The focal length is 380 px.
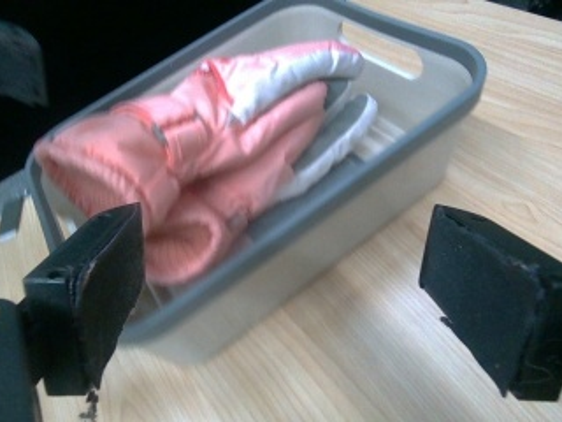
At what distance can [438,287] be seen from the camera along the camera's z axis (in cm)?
9.4

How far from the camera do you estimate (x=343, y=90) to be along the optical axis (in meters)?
0.262

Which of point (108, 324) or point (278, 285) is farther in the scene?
point (278, 285)

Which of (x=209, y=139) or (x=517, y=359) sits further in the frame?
(x=209, y=139)

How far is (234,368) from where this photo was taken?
0.778 ft

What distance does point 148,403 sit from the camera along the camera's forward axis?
23.3 cm

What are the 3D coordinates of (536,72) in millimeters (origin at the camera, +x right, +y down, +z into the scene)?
(210, -114, 334)

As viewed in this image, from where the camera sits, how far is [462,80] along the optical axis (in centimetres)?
24.2

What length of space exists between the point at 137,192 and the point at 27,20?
0.867 m

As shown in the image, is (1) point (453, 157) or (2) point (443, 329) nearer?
(2) point (443, 329)

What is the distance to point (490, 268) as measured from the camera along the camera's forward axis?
77 millimetres

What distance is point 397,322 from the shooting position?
23.7 cm

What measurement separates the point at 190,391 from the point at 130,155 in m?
0.157

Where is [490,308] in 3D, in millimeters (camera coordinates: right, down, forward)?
(40, 19, 78)

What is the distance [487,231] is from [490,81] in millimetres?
310

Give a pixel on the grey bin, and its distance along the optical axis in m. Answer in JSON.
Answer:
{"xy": [436, 150], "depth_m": 0.238}

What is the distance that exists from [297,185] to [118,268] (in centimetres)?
18.1

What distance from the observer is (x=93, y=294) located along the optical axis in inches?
2.60
